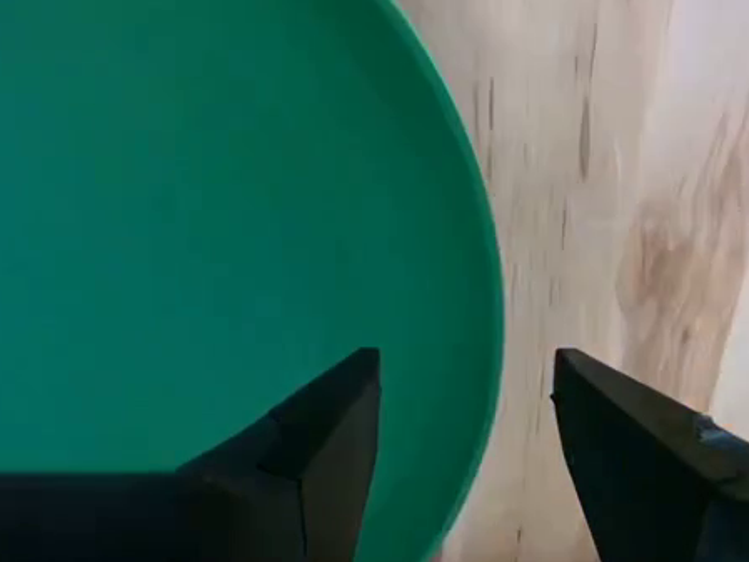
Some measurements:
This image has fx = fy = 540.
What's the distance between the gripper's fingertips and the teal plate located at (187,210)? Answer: 9.8 cm
